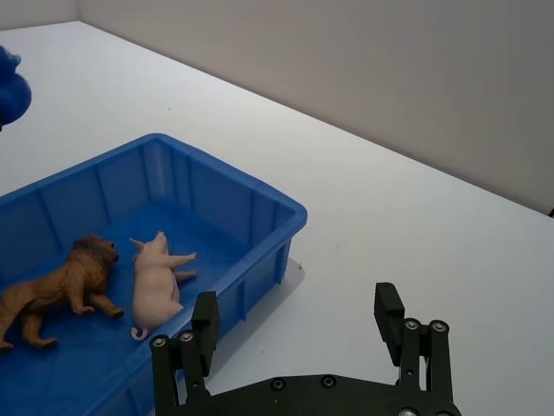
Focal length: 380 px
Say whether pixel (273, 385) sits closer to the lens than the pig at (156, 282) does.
yes
